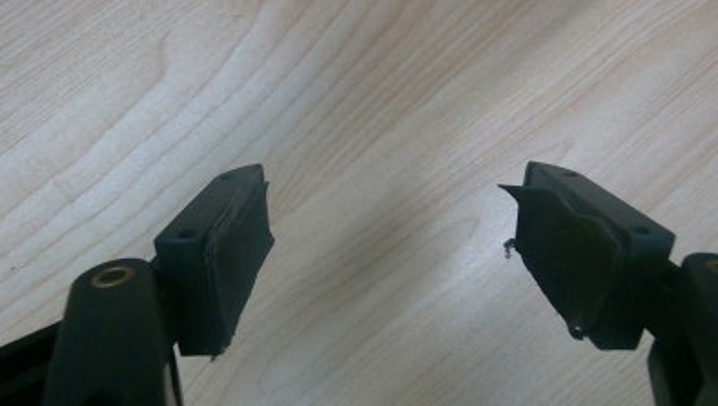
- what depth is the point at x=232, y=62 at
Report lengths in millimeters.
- About 155 millimeters
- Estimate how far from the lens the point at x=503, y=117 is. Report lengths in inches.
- About 6.1 inches
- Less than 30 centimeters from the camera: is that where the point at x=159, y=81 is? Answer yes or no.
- Yes
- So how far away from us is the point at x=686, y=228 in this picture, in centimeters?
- About 15.5 centimeters
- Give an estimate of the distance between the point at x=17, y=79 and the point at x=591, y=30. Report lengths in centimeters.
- About 22.7 centimeters
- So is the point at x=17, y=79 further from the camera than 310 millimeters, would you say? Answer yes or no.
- No
